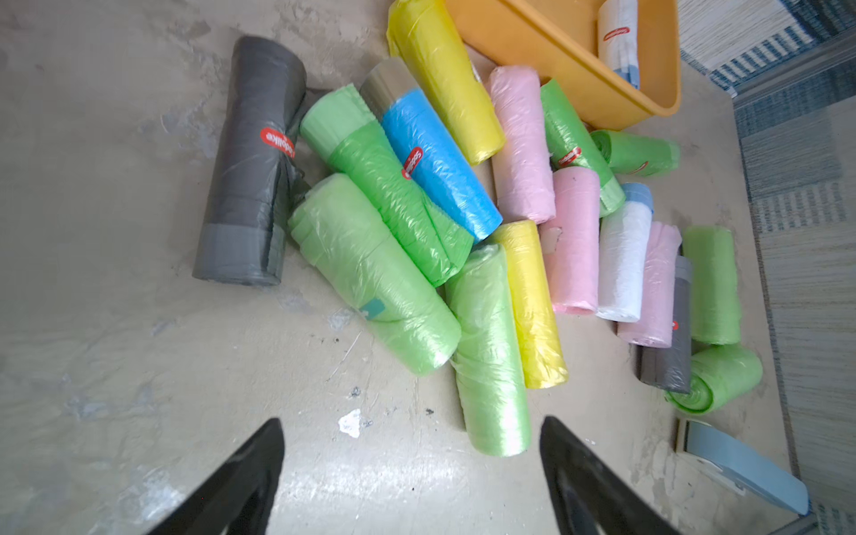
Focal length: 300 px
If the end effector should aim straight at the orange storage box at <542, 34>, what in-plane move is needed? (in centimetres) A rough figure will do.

11 centimeters right and 14 centimeters up.

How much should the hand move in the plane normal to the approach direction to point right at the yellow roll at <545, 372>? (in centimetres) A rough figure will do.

11 centimeters right and 9 centimeters down.

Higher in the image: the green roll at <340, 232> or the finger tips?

The green roll at <340, 232>.

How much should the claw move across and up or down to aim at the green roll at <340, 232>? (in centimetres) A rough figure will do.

4 centimeters left and 2 centimeters up.

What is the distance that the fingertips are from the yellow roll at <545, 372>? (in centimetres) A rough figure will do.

Roughly 18 centimeters.

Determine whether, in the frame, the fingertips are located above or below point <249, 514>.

Above.

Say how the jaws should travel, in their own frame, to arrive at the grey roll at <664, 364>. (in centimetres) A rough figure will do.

27 centimeters right, 15 centimeters down and 18 centimeters forward.

